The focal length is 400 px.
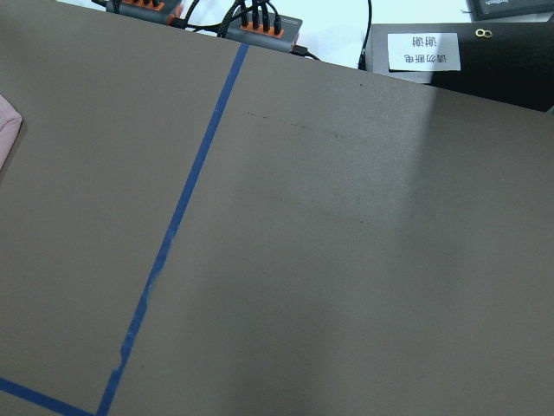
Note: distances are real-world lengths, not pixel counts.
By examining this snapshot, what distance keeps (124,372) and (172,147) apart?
0.222m

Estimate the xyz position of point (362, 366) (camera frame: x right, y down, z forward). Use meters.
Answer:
(0.074, 0.140, 0.353)

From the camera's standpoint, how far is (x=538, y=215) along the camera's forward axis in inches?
14.80

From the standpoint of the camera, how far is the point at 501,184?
0.386m

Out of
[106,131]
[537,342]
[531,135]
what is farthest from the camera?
[106,131]

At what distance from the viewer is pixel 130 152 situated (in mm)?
421

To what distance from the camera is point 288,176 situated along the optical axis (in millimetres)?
402

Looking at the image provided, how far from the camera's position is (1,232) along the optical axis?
409 millimetres

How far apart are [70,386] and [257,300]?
188 millimetres

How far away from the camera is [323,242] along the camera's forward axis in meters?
0.383

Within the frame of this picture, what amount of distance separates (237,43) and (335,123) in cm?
14.5

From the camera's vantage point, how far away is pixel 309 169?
1.321 feet

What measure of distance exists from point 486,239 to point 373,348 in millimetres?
146

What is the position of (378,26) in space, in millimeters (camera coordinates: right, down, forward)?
(119, -214, 475)

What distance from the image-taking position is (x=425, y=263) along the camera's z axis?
0.372 meters

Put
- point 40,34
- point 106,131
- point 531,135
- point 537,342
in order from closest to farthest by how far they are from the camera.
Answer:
point 537,342, point 531,135, point 106,131, point 40,34

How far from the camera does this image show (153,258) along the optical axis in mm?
390

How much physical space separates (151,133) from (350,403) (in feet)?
1.073

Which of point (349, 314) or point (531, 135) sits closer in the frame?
point (349, 314)

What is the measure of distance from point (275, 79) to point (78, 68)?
22.5 centimetres

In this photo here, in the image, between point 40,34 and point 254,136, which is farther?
point 40,34

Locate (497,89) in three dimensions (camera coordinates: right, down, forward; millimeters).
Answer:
(242, -129, 440)

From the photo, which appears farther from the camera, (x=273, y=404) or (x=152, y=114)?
(x=152, y=114)
